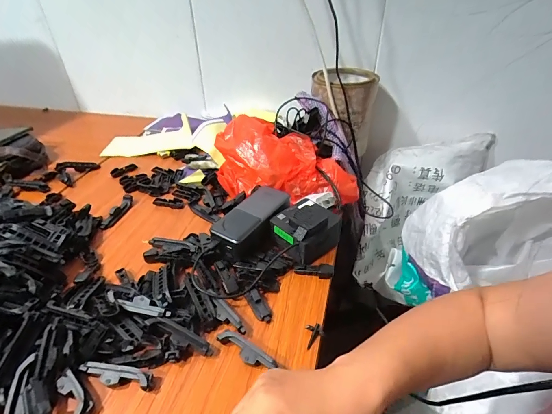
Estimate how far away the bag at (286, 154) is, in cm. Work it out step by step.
Opposite edges: (216, 174), (358, 186)
Real size: about 24.3 cm
Size in the image = sqrt((358 - 216)^2 + (186 - 174)^2) = 143 px
Focal length: about 320 px
Depth = focal length * real size / size in the image = 320 * 24.3 / 143 = 54.4 cm
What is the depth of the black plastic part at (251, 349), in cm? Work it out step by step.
Opposite edges: (221, 332), (272, 368)
Real size: about 6.5 cm
Size in the image = sqrt((272 - 221)^2 + (368 - 332)^2) = 62 px
Depth = focal length * real size / size in the image = 320 * 6.5 / 62 = 33.5 cm
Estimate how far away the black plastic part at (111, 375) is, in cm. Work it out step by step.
Opposite edges: (79, 369), (152, 380)
Real size: about 7.1 cm
Size in the image = sqrt((152 - 79)^2 + (380 - 369)^2) = 74 px
Depth = focal length * real size / size in the image = 320 * 7.1 / 74 = 30.7 cm
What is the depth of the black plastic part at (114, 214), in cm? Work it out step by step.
Opposite edges: (132, 196), (101, 229)
Real size: about 7.4 cm
Size in the image = sqrt((132 - 101)^2 + (229 - 196)^2) = 45 px
Depth = focal length * real size / size in the image = 320 * 7.4 / 45 = 52.6 cm
